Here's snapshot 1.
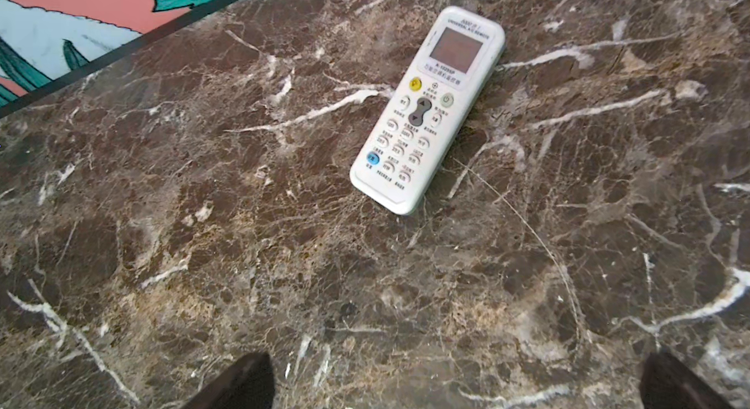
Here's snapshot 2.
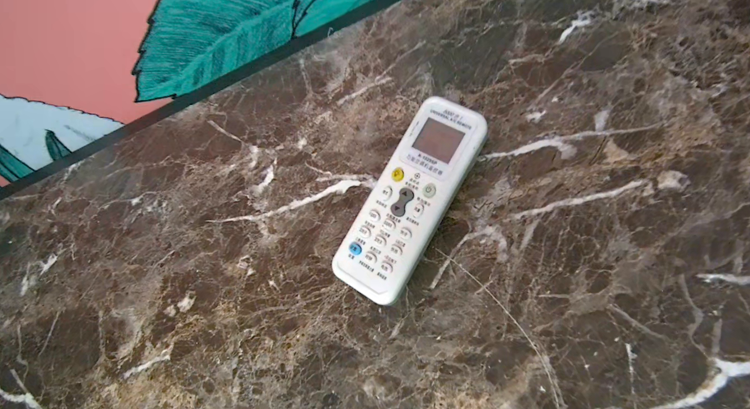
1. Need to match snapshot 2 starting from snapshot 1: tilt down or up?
up
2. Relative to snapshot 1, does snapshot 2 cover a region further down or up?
up
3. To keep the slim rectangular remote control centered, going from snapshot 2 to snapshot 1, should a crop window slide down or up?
up
